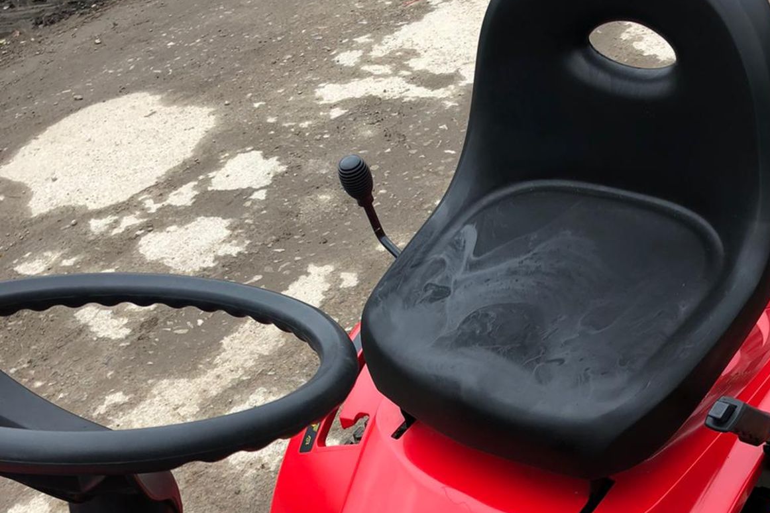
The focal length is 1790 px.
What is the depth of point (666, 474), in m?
2.013
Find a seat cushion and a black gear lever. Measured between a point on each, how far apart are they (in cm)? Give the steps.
Seat cushion: at (549, 324), depth ≈ 202.4 cm
Black gear lever: at (363, 194), depth ≈ 223.5 cm
Offset in the image plane ≈ 28.9 cm
Depth offset = 223.5 - 202.4 = 21.1 cm
Total distance = √(offset in the image plane² + depth offset²) = √(28.9² + 21.1²) = 35.8 cm
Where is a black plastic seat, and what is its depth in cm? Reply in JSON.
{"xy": [600, 207], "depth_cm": 211.7}
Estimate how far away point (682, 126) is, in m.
2.015
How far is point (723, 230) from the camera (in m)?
2.022
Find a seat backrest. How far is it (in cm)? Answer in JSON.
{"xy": [630, 108], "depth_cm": 205.4}
